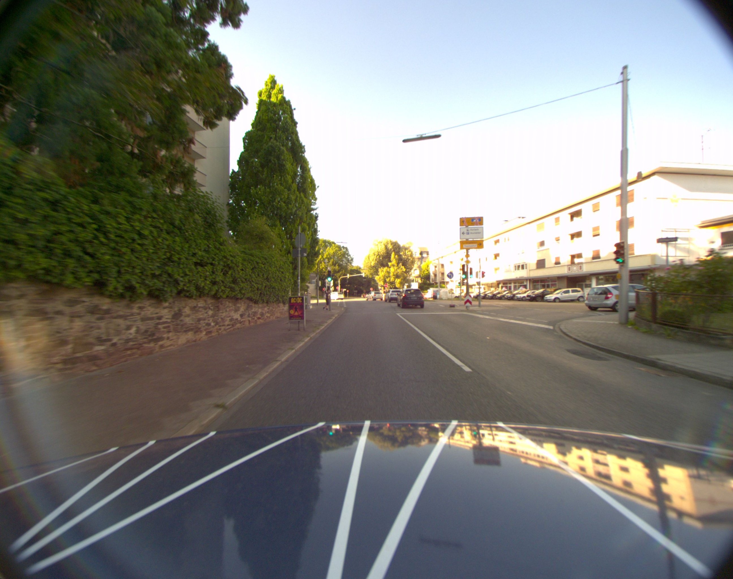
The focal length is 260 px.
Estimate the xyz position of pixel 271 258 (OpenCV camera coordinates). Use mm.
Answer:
(-4370, -1544, 11655)

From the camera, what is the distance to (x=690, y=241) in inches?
970

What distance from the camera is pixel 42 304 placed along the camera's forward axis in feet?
12.6

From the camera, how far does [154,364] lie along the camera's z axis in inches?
218

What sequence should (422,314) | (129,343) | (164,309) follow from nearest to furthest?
(129,343)
(164,309)
(422,314)

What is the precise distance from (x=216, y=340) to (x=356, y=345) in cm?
436

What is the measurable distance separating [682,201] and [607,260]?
7.37 meters

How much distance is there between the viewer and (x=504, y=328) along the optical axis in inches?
415

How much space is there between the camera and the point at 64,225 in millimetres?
3837

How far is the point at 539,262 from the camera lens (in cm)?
3926

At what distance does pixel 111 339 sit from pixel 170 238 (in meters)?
2.38

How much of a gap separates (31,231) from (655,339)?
1372 centimetres

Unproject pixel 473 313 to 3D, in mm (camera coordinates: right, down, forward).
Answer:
(6772, 1379, 16484)

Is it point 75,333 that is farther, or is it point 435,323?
point 435,323

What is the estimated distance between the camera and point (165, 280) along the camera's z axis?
5724mm

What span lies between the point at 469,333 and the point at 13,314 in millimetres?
10575

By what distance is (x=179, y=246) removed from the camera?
6141 mm

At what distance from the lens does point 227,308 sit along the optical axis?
8.68 m

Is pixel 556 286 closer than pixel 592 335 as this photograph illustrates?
No

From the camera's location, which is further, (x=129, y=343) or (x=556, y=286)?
(x=556, y=286)

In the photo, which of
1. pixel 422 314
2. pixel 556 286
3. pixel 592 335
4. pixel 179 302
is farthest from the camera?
pixel 556 286

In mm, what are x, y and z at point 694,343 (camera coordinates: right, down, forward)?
(8093, 1275, 6382)

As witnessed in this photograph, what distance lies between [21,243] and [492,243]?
57.9 metres
